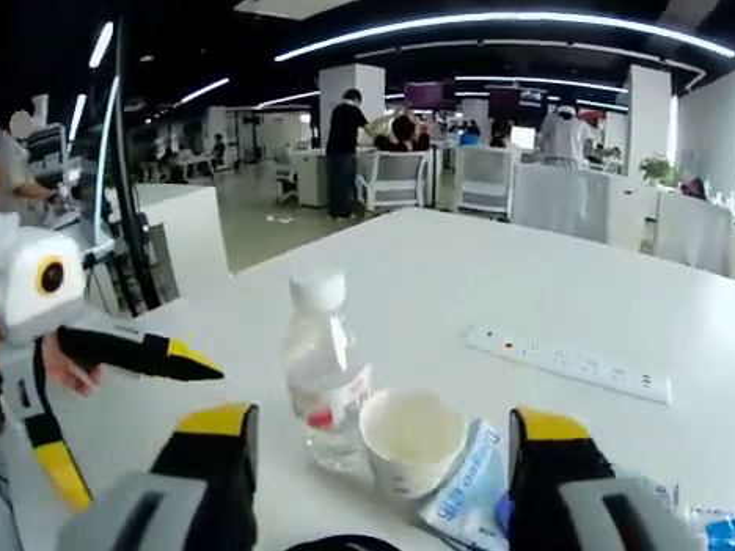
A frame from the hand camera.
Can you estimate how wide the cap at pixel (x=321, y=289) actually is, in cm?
3.1 cm
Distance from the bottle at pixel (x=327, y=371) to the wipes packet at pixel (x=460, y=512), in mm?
151 mm
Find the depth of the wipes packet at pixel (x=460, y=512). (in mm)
190 mm
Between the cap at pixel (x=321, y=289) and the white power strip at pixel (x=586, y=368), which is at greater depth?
The white power strip
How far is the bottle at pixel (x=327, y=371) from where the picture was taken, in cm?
19.2 cm
